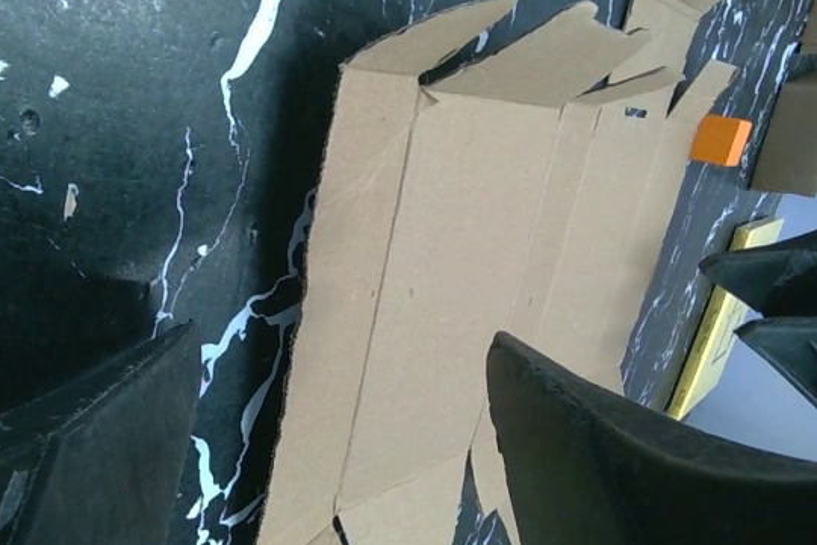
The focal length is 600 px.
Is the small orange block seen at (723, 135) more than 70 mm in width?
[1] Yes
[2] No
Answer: [2] No
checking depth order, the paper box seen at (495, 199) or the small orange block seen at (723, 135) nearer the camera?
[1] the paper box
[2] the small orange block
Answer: [1] the paper box
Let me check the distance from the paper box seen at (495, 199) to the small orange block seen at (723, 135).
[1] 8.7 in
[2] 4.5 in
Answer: [1] 8.7 in
